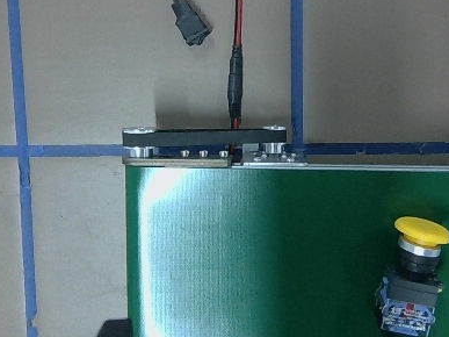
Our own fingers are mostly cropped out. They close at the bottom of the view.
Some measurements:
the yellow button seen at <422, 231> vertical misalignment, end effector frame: Down 0.034m.
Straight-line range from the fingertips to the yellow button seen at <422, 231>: 0.238m.
